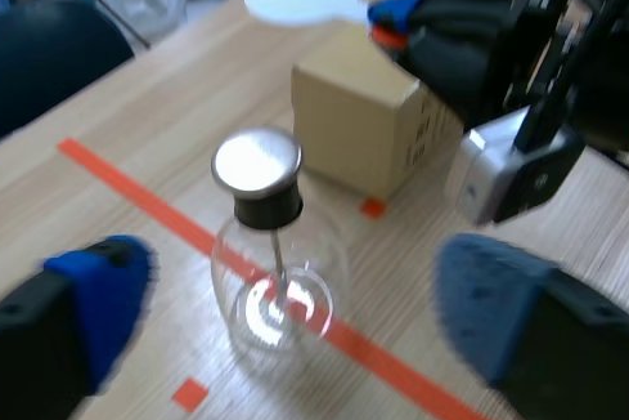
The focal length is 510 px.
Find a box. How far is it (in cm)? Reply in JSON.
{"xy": [368, 120], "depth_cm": 38.4}
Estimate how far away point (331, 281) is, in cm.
32.1
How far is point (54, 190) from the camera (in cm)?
49.1
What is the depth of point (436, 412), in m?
0.320
